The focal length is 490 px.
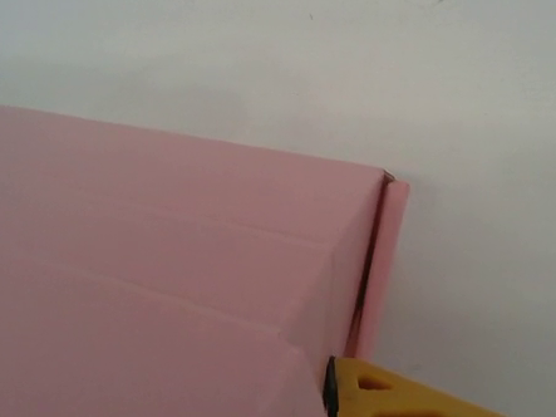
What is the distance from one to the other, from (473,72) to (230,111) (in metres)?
0.11

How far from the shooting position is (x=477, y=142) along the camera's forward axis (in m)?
0.19

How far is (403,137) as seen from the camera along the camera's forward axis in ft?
0.65

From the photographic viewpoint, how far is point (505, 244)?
0.536 ft

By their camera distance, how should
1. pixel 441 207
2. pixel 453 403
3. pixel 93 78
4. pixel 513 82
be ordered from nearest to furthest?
pixel 453 403, pixel 441 207, pixel 513 82, pixel 93 78

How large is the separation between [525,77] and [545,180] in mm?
57

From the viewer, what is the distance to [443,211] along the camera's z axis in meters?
0.17

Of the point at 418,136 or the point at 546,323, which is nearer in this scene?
the point at 546,323

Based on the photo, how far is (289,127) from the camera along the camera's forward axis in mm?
213

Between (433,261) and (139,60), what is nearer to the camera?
(433,261)

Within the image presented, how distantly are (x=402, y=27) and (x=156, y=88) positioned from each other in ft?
0.41

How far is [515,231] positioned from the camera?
0.17 metres

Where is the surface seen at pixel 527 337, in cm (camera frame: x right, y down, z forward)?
(7.7, 4.0, 14.5)

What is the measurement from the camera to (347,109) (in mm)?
213

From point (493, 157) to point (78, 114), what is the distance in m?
0.19

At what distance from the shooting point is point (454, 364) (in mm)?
144

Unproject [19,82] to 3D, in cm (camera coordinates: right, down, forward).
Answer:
(-13.3, -6.6, 26.4)

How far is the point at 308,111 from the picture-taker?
8.51 inches

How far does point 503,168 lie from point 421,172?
3.2 centimetres

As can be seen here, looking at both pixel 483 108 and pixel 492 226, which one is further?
pixel 483 108

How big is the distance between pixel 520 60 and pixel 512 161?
0.199 feet

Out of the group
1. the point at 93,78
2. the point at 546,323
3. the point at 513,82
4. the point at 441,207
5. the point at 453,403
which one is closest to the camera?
the point at 453,403

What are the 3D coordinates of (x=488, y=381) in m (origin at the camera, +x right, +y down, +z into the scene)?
(0.062, 0.051, 0.140)
